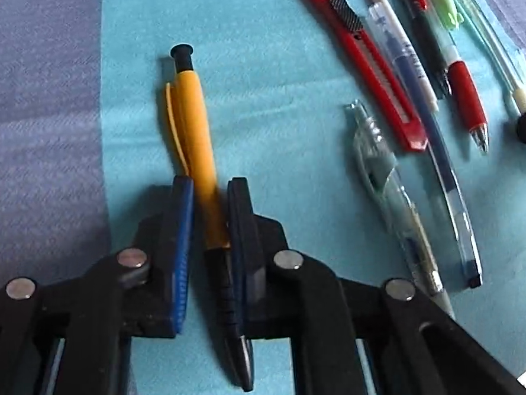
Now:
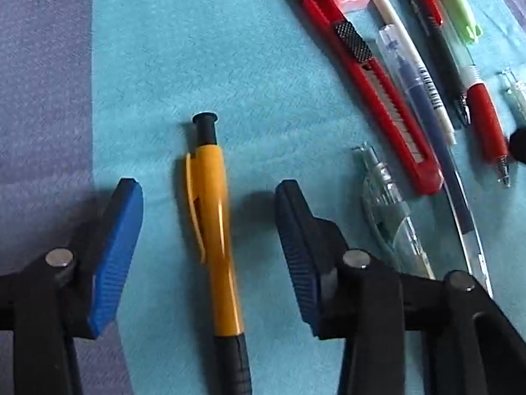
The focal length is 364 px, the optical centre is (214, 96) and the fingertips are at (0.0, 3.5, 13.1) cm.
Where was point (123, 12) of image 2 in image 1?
out of view
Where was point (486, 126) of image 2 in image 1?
[466, 98]
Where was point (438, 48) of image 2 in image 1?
[422, 29]
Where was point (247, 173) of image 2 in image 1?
[247, 120]
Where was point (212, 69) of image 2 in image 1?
[215, 28]
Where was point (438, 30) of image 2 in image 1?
[422, 13]
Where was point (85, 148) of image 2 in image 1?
[92, 91]
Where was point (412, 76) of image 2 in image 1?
[398, 48]
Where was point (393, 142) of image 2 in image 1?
[381, 103]
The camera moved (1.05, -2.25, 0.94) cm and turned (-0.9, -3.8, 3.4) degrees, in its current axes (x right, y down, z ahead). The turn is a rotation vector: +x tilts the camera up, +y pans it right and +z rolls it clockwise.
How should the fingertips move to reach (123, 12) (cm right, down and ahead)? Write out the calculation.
In image 1: out of view, so can't triangulate
Estimated depth ≈ 17.1 cm
Right of the camera ≈ -4.5 cm
Down from the camera ≈ -4.2 cm
Offset = (right, down, depth) - fingertips = (-4.5, -4.2, 17.1) - (0.0, 3.5, 13.1) = (-4.5, -7.7, 4.0) cm
Between the fingers? no
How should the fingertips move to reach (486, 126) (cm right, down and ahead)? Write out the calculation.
In image 1: (466, 98)
Lens distortion: too large to triangulate
Estimated depth ≈ 12.9 cm
Right of the camera ≈ 12.1 cm
Down from the camera ≈ 1.3 cm
Offset = (right, down, depth) - fingertips = (12.1, 1.3, 12.9) - (0.0, 3.5, 13.1) = (12.1, -2.2, -0.2) cm
Between the fingers? no
